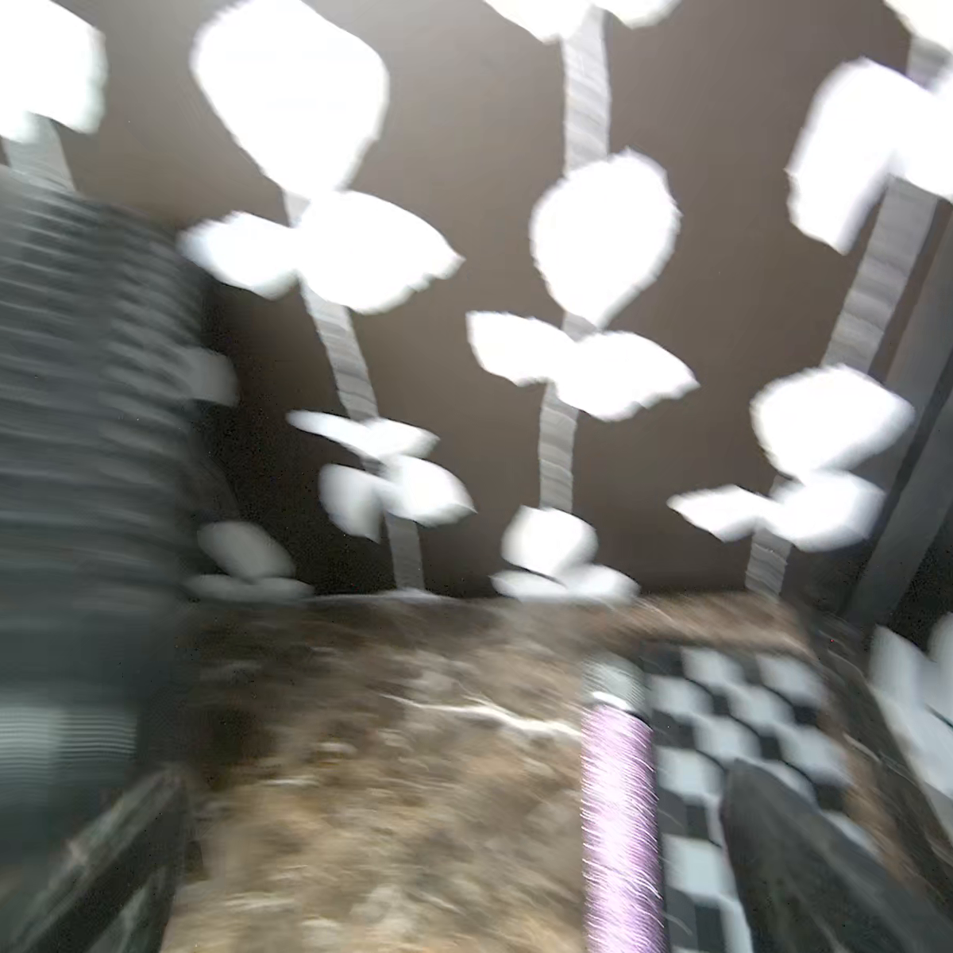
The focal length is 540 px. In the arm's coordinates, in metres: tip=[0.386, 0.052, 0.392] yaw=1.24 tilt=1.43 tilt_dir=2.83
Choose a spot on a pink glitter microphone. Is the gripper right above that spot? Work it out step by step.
Pink glitter microphone: pixel (619, 824)
Spot straight below the gripper: below the image
Gap right in the image ~ 0.092 m
Gap up in the image ~ 0.146 m
Image right, in the arm's axes = (cos(yaw), sin(yaw)) = (cos(1.24), sin(1.24)) = (0.325, 0.946)
Image up, in the arm's axes = (-sin(yaw), cos(yaw)) = (-0.946, 0.325)
Move = gap right * image right + gap up * image up = 0.092 * (0.325, 0.946) + 0.146 * (-0.946, 0.325) = (-0.108, 0.134) m
Target = tip + move = (0.386, 0.052) + (-0.108, 0.134) = (0.278, 0.186) m
Length of the move = sqrt((-0.108)**2 + 0.134**2) = 0.172 m
Lined up (within 0.02 m)? 0.172 >= 0.02, so no
